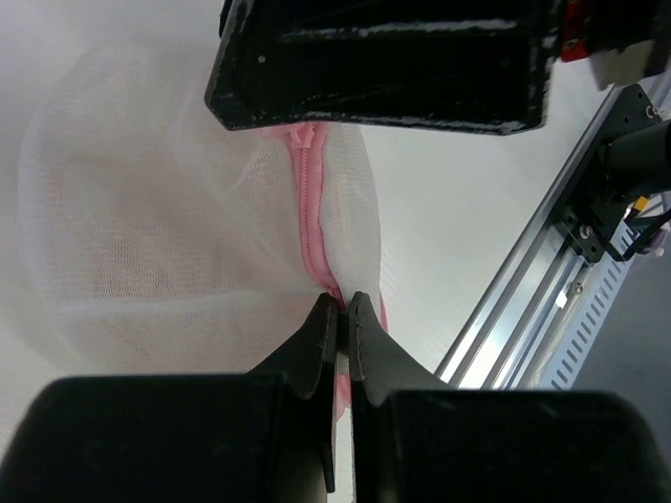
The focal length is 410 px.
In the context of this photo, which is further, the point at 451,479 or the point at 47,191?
the point at 47,191

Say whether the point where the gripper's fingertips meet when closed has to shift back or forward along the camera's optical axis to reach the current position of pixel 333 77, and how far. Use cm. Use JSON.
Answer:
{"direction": "back", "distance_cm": 5.9}

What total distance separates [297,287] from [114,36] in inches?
6.90

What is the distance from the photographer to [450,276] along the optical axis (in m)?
0.319

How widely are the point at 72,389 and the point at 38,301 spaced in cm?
21.6

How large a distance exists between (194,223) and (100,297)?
0.207 feet

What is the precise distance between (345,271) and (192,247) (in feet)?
0.411

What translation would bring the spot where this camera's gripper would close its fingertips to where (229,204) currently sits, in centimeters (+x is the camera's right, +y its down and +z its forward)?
(-6.8, -4.7, 9.5)

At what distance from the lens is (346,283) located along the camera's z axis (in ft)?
0.485

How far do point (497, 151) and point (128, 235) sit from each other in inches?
11.37

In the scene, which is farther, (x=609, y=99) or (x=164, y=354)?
(x=609, y=99)

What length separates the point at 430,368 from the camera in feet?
1.006

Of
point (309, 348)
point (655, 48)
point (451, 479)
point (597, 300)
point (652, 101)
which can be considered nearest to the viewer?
point (451, 479)

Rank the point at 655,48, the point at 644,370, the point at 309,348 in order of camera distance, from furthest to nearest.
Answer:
1. the point at 644,370
2. the point at 309,348
3. the point at 655,48

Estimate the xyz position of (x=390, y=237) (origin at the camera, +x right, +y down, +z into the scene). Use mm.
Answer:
(36, -11, 297)

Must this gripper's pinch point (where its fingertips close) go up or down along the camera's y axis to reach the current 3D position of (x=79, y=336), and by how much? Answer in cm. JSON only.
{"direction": "down", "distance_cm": 2.5}

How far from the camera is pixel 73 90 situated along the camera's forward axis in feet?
0.706

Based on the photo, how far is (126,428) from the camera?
32 millimetres

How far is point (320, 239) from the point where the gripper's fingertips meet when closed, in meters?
0.026

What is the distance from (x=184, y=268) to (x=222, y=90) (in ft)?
0.521

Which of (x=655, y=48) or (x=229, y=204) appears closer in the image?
(x=655, y=48)

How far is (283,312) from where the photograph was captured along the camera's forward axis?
247mm

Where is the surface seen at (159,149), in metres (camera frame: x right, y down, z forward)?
(-0.105, -0.059, 0.235)

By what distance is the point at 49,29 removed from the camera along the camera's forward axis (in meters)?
0.212

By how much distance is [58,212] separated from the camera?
212 mm

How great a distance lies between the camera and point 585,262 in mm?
388

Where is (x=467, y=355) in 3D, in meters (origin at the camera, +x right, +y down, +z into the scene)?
(0.100, 0.082, 0.322)
